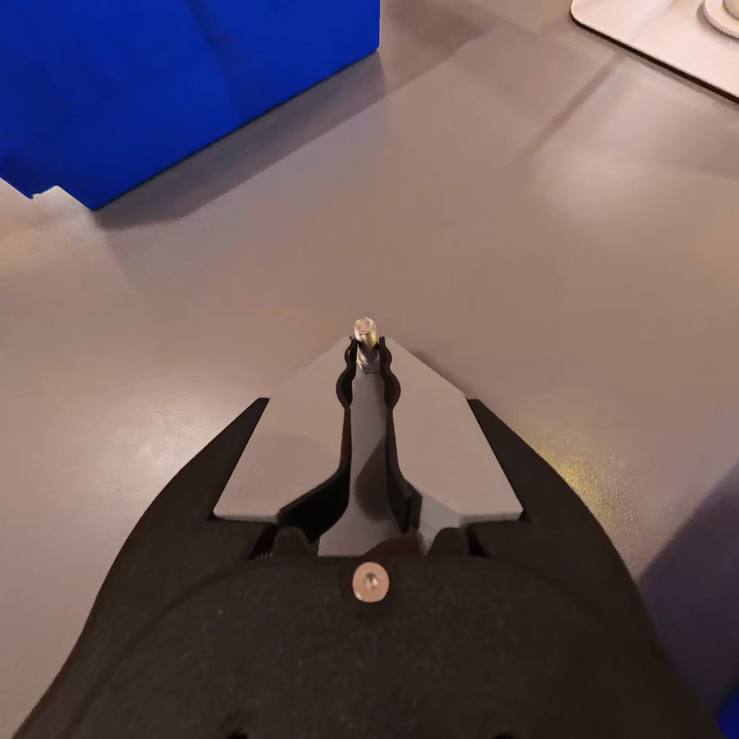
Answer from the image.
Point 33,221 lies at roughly 23.4 cm from the camera.
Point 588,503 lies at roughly 13.4 cm from the camera.
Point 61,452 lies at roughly 16.8 cm from the camera.
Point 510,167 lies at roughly 20.2 cm from the camera.
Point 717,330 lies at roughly 15.2 cm from the camera.
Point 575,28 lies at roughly 24.2 cm from the camera.
